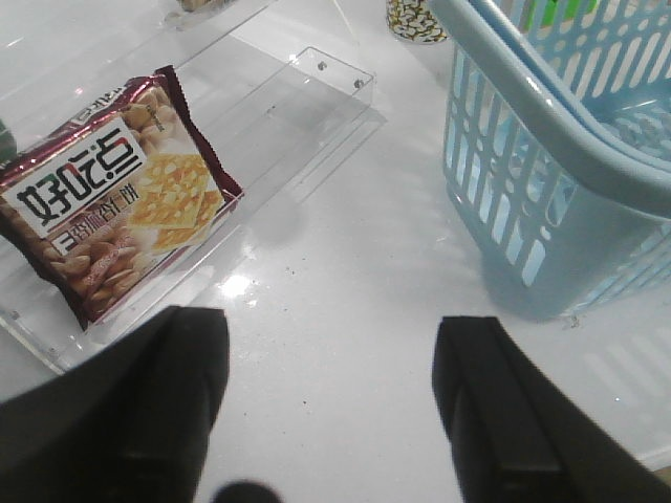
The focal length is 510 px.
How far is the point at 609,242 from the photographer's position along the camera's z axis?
25.8 cm

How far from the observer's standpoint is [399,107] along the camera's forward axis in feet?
1.63

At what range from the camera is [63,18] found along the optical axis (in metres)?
0.59

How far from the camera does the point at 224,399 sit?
33.6 cm

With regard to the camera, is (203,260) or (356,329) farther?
(203,260)

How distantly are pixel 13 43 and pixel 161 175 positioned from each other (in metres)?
0.36

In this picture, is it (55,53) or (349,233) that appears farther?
(55,53)

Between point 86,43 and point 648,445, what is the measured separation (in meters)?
0.62

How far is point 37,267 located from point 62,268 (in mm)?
14

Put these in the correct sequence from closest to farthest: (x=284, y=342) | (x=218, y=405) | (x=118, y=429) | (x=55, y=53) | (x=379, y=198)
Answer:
(x=118, y=429) → (x=218, y=405) → (x=284, y=342) → (x=379, y=198) → (x=55, y=53)

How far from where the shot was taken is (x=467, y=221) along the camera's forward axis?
409 mm

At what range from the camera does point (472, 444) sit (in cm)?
8.4

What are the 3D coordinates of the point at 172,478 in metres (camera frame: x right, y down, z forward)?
(-0.023, 0.036, 0.074)

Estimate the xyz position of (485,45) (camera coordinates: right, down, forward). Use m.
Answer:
(0.074, -0.090, 0.256)

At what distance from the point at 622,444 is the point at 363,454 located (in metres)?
0.16

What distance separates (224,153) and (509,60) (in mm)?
287

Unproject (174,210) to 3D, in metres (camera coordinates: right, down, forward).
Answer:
(-0.115, -0.013, 0.366)

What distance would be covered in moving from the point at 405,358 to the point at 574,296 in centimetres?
11.5

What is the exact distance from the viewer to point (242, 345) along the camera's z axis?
358mm

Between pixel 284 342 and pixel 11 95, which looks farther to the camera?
pixel 11 95

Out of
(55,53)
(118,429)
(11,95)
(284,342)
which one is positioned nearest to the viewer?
(118,429)

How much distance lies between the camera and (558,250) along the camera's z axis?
0.961 feet

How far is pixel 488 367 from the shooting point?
93mm
